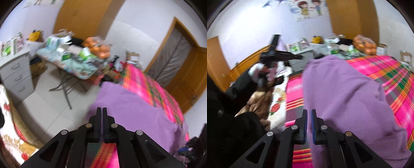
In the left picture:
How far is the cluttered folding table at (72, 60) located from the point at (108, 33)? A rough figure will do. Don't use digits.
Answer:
One hundred fifteen centimetres.
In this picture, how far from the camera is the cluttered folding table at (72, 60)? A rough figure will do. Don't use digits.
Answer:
Fifty-eight centimetres.
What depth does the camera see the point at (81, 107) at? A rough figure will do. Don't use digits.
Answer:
Ninety-nine centimetres.
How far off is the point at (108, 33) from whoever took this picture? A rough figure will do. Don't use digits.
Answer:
One hundred twenty-seven centimetres.
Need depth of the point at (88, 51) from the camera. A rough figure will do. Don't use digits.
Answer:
Sixty-five centimetres.
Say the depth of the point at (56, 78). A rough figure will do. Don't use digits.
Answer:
One hundred fifteen centimetres.
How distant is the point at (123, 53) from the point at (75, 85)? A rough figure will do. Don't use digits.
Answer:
One hundred five centimetres.
